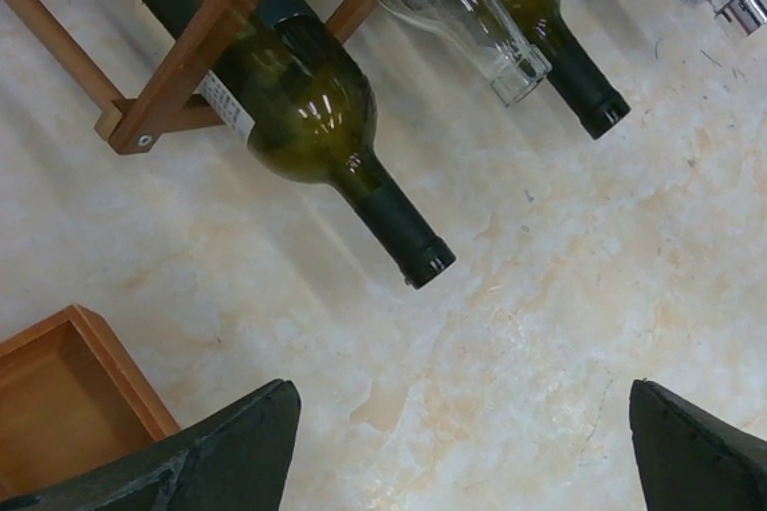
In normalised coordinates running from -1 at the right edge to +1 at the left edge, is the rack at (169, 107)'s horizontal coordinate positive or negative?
Positive.
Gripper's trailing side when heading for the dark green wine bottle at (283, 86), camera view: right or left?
Right.
